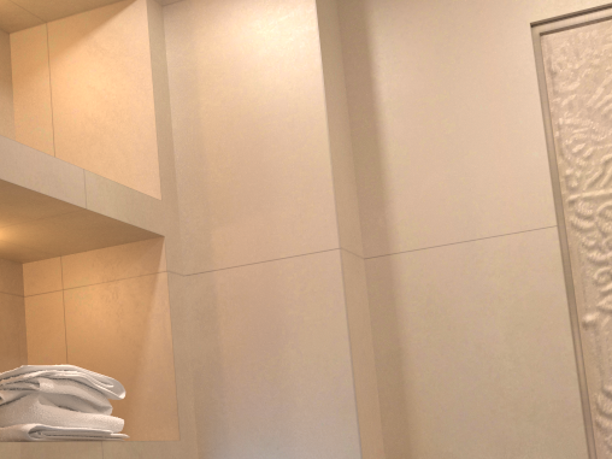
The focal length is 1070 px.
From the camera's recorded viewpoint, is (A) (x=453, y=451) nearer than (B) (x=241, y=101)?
Yes

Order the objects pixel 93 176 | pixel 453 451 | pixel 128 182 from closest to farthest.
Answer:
pixel 93 176 < pixel 453 451 < pixel 128 182

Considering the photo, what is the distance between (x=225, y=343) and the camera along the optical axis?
2.31 meters

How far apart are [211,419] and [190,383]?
92mm

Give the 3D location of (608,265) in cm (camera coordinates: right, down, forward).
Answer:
(62, 8, 221)

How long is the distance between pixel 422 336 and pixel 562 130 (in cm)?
53

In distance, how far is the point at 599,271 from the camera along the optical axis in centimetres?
222

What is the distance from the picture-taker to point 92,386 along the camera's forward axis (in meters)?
1.98

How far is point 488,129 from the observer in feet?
7.65

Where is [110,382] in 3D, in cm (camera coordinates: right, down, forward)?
(-38, 30, 206)

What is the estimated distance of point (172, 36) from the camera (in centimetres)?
249

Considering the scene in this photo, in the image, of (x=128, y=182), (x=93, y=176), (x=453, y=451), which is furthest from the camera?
(x=128, y=182)

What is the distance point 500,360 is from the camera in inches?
87.9

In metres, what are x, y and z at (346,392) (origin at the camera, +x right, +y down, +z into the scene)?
(0.08, 0.34, 2.19)

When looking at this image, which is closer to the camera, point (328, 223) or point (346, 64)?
point (328, 223)

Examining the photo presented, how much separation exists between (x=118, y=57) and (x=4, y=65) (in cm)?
30

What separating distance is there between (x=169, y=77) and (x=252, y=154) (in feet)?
0.96

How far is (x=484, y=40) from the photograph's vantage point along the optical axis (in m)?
2.37

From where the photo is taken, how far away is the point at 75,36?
2.50m

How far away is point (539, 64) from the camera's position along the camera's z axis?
233 cm

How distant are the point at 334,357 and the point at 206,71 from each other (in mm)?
721

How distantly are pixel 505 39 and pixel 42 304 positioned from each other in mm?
1180
